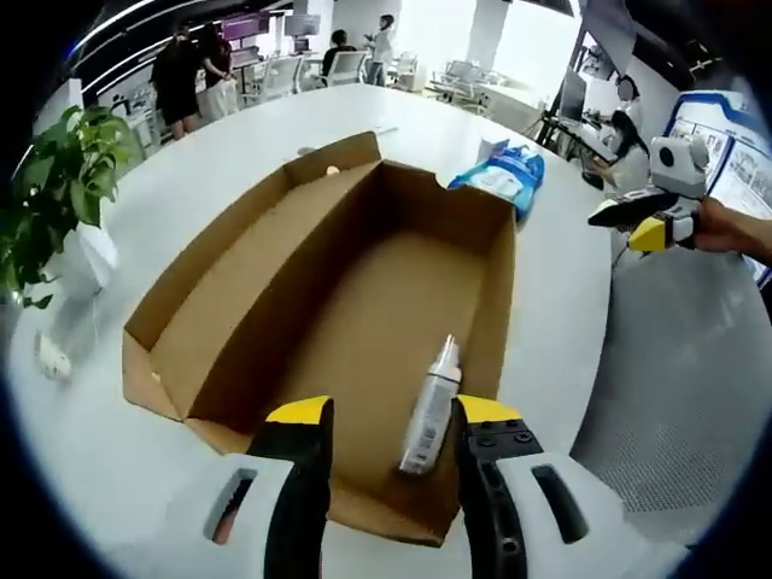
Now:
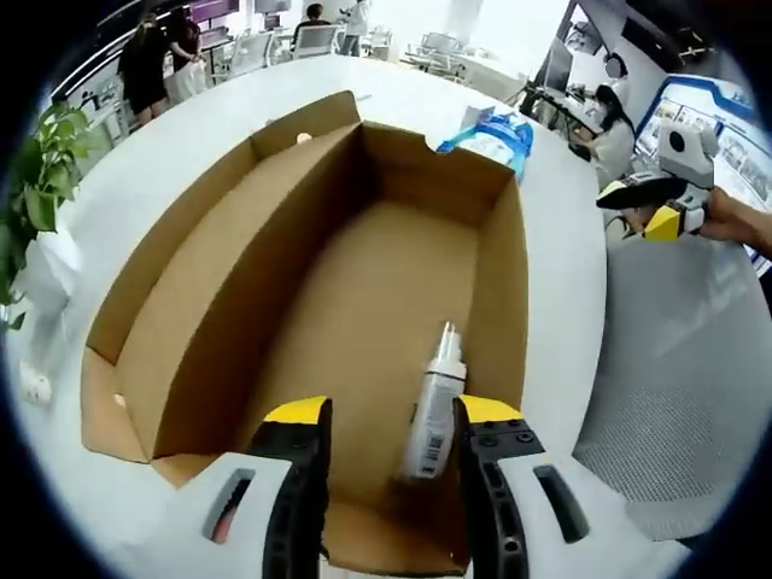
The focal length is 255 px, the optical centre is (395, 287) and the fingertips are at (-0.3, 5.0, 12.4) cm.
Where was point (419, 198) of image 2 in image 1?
[433, 227]
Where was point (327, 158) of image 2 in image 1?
[352, 192]
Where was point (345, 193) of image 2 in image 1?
[368, 221]
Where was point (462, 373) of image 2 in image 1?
[458, 376]
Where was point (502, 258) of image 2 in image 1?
[497, 281]
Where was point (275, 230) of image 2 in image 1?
[305, 255]
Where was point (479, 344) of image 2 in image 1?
[474, 353]
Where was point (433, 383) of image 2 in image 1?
[434, 383]
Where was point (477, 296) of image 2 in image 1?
[477, 313]
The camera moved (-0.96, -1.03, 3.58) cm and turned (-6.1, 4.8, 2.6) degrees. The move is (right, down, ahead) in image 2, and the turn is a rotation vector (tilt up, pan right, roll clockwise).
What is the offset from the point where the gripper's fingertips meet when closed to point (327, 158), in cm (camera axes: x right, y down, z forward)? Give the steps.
Match in image 1: (352, 192)
Lens distortion: too large to triangulate
Estimated depth ≈ 16.9 cm
Right of the camera ≈ -5.1 cm
Down from the camera ≈ -9.7 cm
From the fingertips = (right, down, depth) - fingertips = (-5.1, -9.7, 16.9) - (-0.3, 5.0, 12.4) = (-4.8, -14.7, 4.5) cm
Is that point where the fingertips would close? no
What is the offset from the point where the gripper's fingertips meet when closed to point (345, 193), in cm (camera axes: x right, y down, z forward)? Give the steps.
Match in image 1: (368, 221)
Lens distortion: small
With the camera's turn undone = (368, 221) rotated by (6.1, -4.8, -2.6) degrees = (341, 192)
Parallax in x = 341 - 345 = -4 px, too small to triangulate
Estimated depth ≈ 23.2 cm
Right of the camera ≈ -4.8 cm
Down from the camera ≈ -9.1 cm
From the fingertips = (right, down, depth) - fingertips = (-4.8, -9.1, 23.2) - (-0.3, 5.0, 12.4) = (-4.5, -14.1, 10.8) cm
Is that point where the fingertips would close? no
